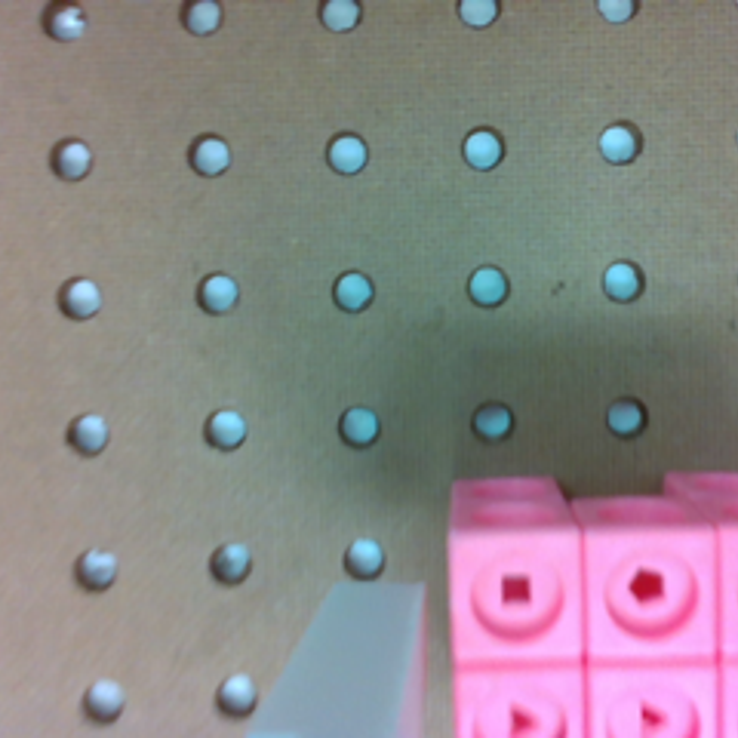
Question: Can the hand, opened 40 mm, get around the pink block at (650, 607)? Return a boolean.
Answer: true

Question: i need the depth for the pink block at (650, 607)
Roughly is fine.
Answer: approximately 14 cm

